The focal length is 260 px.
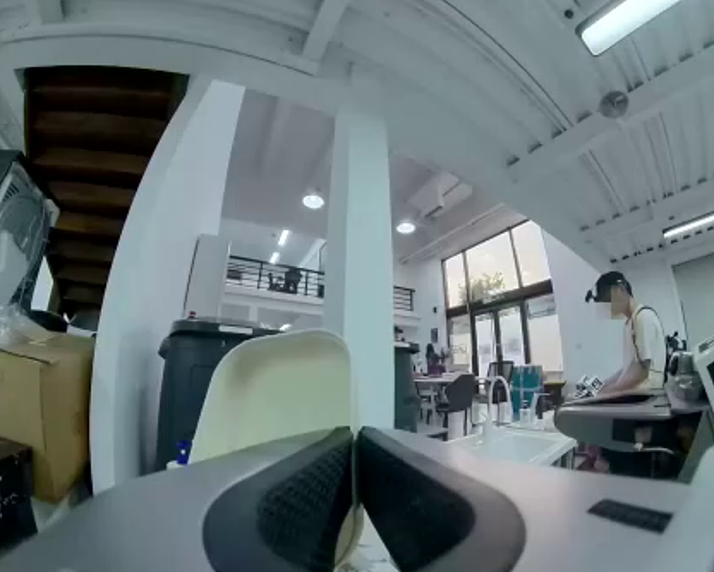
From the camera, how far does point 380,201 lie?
1.118 m

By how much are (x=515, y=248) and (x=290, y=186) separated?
5.090 metres

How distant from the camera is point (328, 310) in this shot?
41.31 inches

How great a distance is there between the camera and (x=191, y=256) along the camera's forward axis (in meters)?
1.883

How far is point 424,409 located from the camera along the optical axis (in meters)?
2.760

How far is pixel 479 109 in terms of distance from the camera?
1.602 metres

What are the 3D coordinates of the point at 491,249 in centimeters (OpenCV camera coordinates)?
(328.4, -90.0, 592.4)

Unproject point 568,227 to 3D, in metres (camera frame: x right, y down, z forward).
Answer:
(2.523, -0.720, 2.581)

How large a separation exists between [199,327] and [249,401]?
93.4 cm

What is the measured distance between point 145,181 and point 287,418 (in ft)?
4.151

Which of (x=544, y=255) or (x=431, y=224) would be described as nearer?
(x=544, y=255)

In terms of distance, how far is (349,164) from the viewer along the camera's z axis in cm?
109.8

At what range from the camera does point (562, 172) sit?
79.52 inches

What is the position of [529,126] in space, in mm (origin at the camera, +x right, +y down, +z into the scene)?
(1341, -1256, 1643)

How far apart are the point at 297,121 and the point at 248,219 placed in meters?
2.684

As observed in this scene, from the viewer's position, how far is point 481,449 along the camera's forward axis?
1041mm

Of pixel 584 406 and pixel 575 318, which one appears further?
pixel 575 318

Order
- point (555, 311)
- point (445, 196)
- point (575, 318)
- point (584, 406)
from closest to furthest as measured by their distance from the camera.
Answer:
point (584, 406), point (575, 318), point (555, 311), point (445, 196)

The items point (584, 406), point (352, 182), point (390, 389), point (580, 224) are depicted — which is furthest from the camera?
point (580, 224)

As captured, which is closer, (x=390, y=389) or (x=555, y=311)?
(x=390, y=389)

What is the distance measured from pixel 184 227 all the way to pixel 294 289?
444.3 cm

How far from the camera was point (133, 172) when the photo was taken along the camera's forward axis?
1.509m

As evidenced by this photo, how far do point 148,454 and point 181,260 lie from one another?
117.8 centimetres
